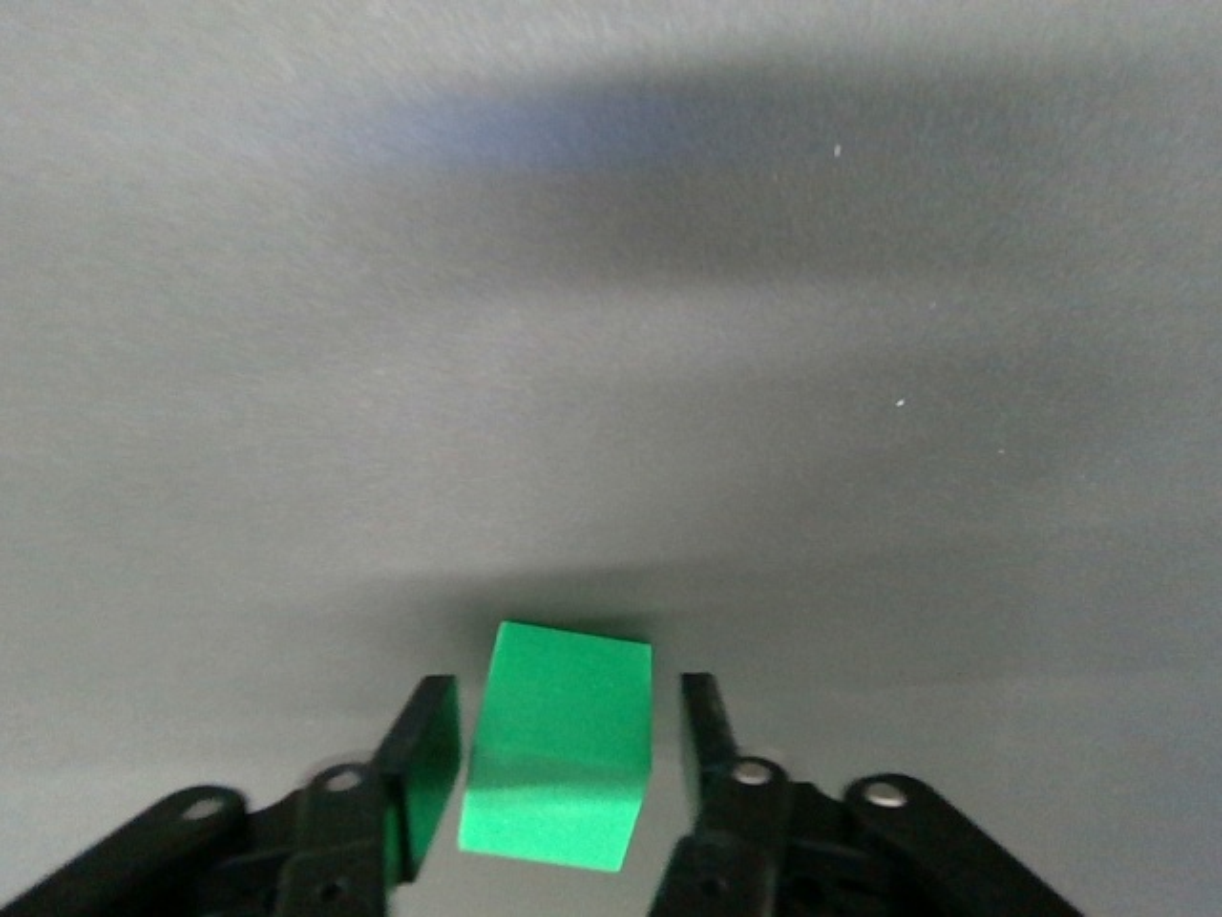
distance camera the green cube
Measure in cm.

about 13.9 centimetres

For my lab report, what is the width of the green cube, in cm?

about 3.3 centimetres

